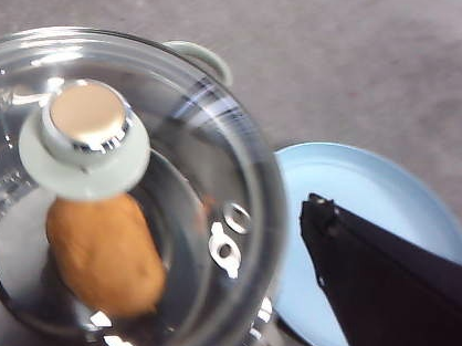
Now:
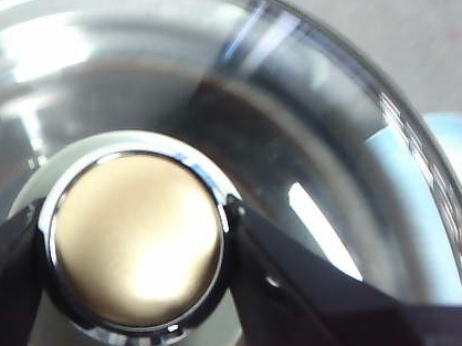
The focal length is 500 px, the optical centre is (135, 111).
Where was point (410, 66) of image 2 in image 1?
[316, 113]
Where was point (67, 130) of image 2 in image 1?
hidden
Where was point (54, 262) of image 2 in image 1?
moved
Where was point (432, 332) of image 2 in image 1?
on the gripper
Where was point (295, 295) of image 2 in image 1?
on the gripper
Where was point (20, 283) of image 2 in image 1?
on the gripper
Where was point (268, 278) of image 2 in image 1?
on the gripper
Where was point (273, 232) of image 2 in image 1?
on the gripper
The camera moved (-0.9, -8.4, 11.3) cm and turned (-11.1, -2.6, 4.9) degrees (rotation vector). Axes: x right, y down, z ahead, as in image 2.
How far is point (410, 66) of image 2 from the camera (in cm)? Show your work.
Match in image 1: (316, 113)
Lens distortion: small
With the camera's turn undone = (316, 113) rotated by (11.1, 2.6, -4.9) degrees = (342, -3)
Disparity in y = -3 - 66 = -69 px
Pixels from centre = -3 - 111 = -114 px
Depth = (focal length * move down - pixels from centre * move ahead) / disparity = (500 * (-8.4) - (-114) * 11.3) / (-69) = (-4200 - (-1288.2)) / (-69) = -2911.8 / (-69) = 42.2 cm
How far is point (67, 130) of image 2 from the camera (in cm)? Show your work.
Match in image 1: hidden, so can't triangulate
Depth: about 22.3 cm
